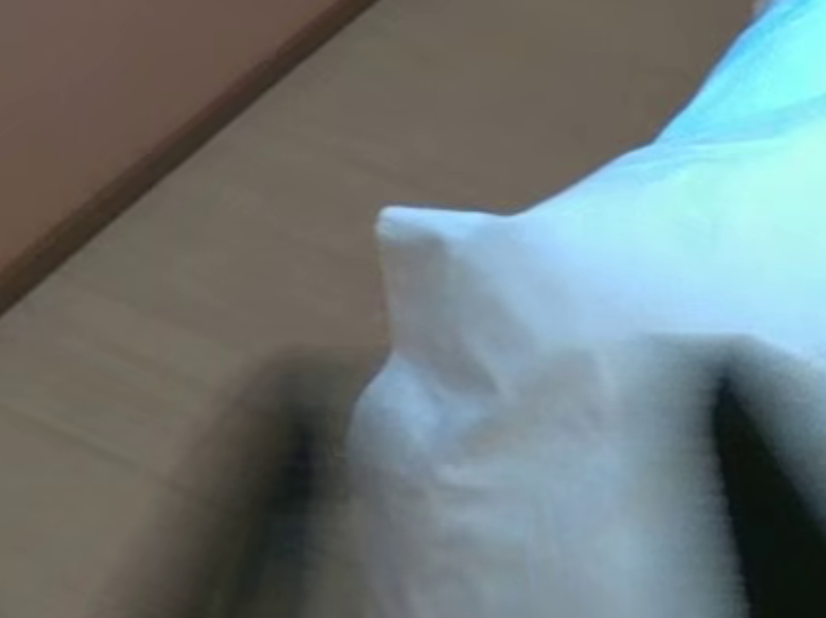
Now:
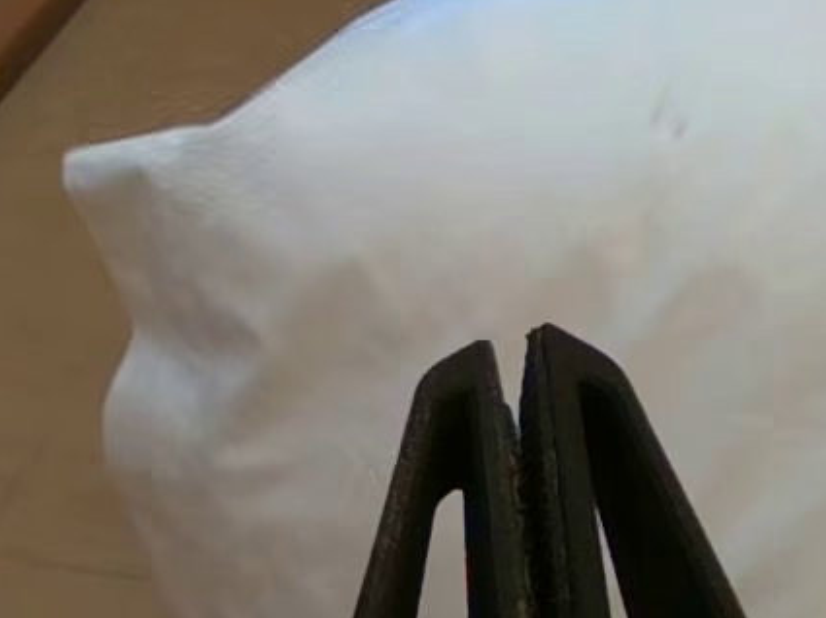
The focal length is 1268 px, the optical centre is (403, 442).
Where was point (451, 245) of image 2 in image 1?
[665, 358]
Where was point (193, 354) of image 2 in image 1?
[440, 386]
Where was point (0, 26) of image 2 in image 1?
[286, 21]
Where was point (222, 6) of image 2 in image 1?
[483, 45]
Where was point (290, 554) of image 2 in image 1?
[475, 559]
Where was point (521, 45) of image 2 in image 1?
[759, 215]
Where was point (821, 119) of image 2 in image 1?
out of view
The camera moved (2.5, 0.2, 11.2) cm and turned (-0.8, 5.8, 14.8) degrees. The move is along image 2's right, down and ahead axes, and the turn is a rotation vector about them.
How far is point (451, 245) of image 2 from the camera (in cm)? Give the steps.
In image 1: (665, 358)
Lens distortion: small
With the camera's turn undone = (665, 358) rotated by (0.8, -5.8, -14.8) degrees = (503, 295)
Shift in x = 503 - 451 = 52 px
Pixels from centre = 503 - 403 = 100 px
Depth = (focal length × move right - pixels from centre × move ahead) / shift = (1268 × 2.5 - 100 × 11.2) / 52 = (3170 - 1120) / 52 = 2050 / 52 = 39.4 cm
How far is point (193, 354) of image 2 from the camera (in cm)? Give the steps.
In image 1: (440, 386)
Lens distortion: small
With the camera's turn undone = (440, 386) rotated by (0.8, -5.8, -14.8) degrees = (295, 377)
Shift in x = 295 - 193 = 102 px
Pixels from centre = 295 - 403 = -108 px
Depth = (focal length × move right - pixels from centre × move ahead) / shift = (1268 × 2.5 - (-108) × 11.2) / 102 = (3170 - (-1209.6)) / 102 = 4379.6 / 102 = 42.9 cm
